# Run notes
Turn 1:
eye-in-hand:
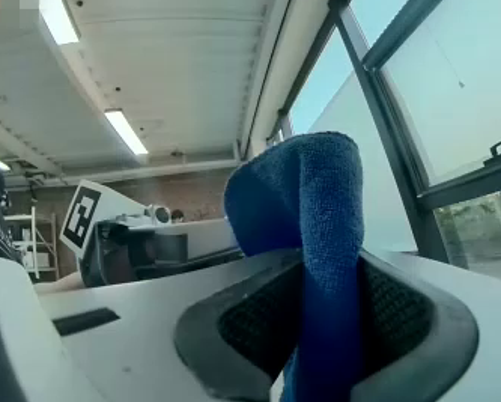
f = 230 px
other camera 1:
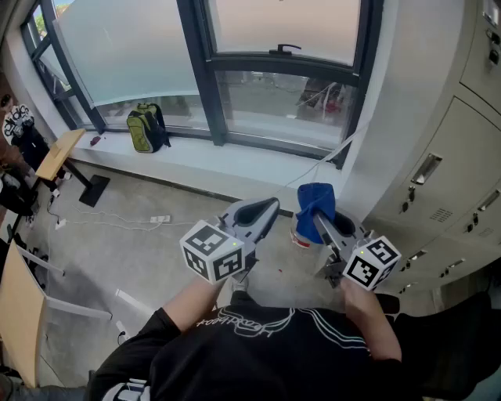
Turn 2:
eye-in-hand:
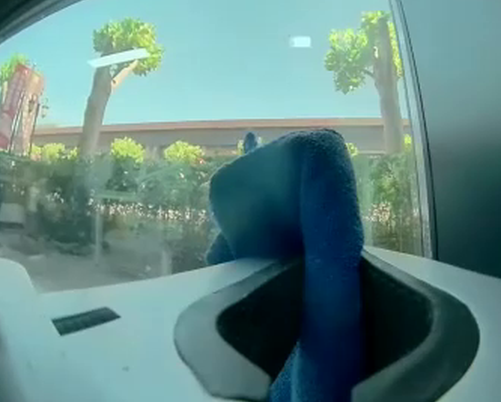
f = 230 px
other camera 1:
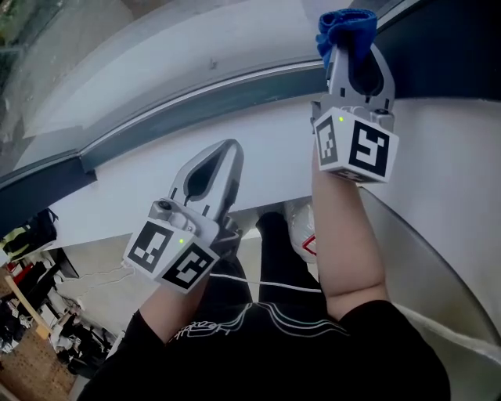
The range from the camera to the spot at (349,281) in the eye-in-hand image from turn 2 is 9 cm.
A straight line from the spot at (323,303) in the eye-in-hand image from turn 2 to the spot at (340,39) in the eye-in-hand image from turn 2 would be 22 cm long.
